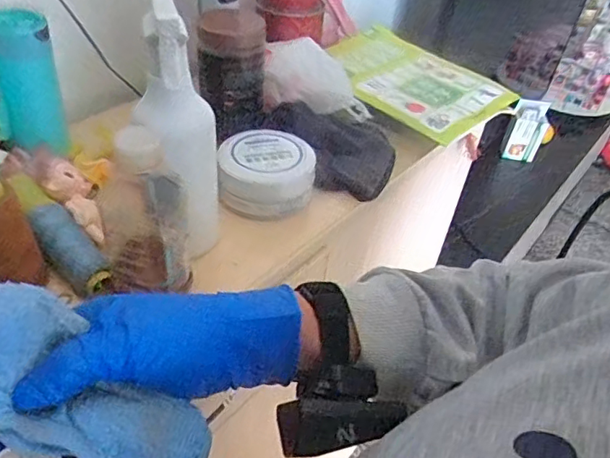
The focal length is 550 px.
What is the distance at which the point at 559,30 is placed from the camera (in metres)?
1.75

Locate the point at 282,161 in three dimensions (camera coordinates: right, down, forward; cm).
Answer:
(-2.3, -6.9, 56.0)

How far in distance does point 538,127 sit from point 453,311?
55.25 inches

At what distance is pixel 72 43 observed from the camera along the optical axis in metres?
0.63

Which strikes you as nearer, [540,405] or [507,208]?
[540,405]

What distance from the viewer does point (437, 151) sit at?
2.207ft

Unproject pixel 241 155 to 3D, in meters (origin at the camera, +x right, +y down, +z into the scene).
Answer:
(-0.065, -0.075, 0.559)

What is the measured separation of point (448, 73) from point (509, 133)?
0.87m

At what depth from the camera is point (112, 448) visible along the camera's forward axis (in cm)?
25.4

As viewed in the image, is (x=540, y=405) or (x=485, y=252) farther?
(x=485, y=252)

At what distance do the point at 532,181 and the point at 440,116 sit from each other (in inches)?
45.22

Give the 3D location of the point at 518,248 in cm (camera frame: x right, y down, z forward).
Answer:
(71.3, 6.5, 182.7)

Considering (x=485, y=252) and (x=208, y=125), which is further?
(x=485, y=252)

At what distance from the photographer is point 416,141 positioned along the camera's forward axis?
682 mm

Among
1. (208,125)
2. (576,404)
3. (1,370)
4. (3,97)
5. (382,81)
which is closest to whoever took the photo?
(576,404)

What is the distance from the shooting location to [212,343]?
290 millimetres

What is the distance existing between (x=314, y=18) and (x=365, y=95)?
0.15m

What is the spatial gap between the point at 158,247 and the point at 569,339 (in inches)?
11.33

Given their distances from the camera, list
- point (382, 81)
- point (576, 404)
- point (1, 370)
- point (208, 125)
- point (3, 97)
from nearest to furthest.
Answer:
point (576, 404) → point (1, 370) → point (208, 125) → point (3, 97) → point (382, 81)

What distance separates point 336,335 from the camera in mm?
319

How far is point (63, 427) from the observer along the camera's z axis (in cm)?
25.0

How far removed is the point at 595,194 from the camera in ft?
6.70

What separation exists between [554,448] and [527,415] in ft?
0.07
